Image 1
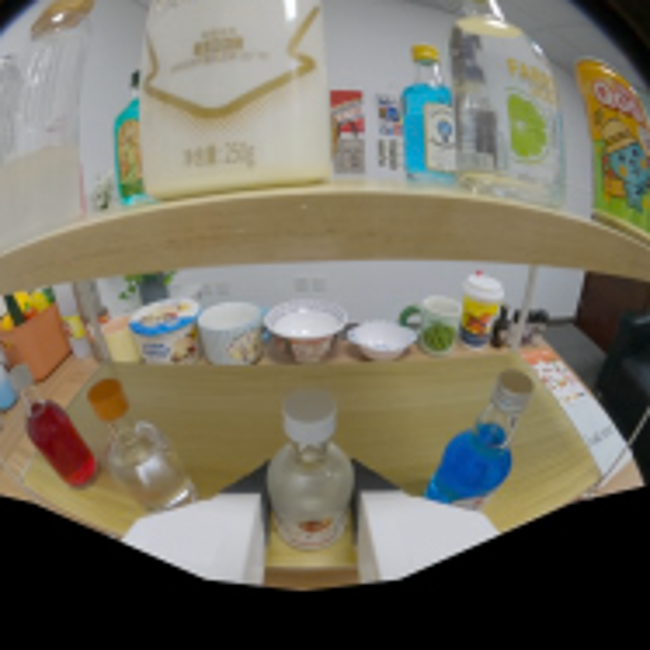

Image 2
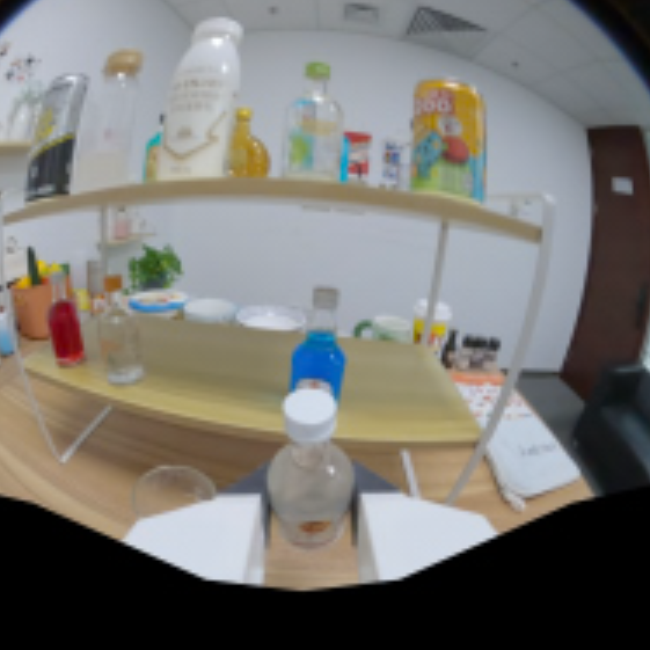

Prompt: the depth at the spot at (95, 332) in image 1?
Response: 26.9 cm

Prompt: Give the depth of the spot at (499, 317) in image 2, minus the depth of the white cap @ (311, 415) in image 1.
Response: 201.8 cm

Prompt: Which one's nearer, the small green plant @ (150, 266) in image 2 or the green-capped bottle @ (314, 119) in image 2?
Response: The green-capped bottle

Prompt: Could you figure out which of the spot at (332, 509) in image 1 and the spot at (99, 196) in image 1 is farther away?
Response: The spot at (99, 196) in image 1

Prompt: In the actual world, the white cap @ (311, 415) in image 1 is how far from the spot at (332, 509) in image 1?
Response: 4.5 cm

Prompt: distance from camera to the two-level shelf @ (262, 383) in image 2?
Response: 26.8 cm

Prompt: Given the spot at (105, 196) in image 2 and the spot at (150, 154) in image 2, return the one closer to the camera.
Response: The spot at (105, 196) in image 2

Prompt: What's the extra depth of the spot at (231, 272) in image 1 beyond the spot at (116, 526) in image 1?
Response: 179.7 cm

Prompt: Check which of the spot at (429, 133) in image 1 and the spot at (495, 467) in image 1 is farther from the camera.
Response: The spot at (429, 133) in image 1

